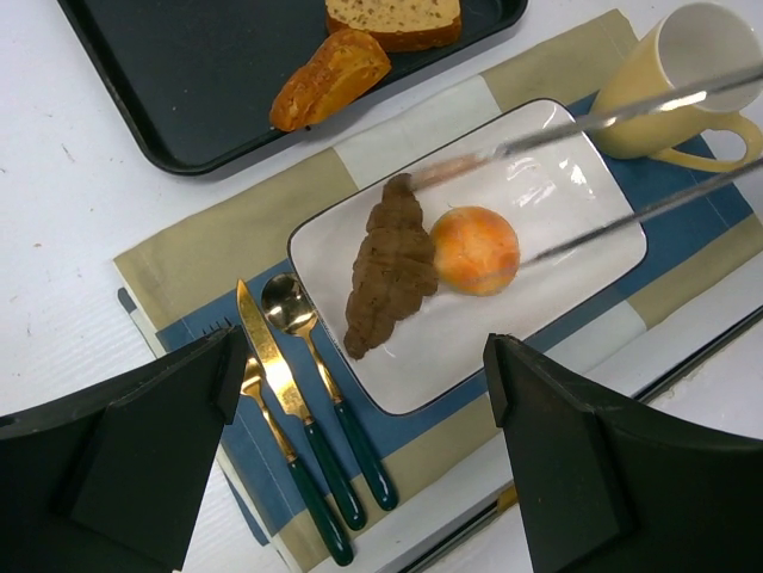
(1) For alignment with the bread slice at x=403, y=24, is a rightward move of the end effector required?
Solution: yes
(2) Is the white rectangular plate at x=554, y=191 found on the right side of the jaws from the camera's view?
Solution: yes
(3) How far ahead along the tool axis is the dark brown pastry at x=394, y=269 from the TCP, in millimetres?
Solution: Something like 110 millimetres.
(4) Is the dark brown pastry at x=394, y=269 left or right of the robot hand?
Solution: Right, no doubt.
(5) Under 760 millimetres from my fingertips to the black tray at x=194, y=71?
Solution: yes
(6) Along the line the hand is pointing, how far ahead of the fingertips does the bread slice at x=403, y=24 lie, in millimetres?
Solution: Looks like 317 millimetres.
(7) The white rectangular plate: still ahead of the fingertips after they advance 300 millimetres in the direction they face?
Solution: no
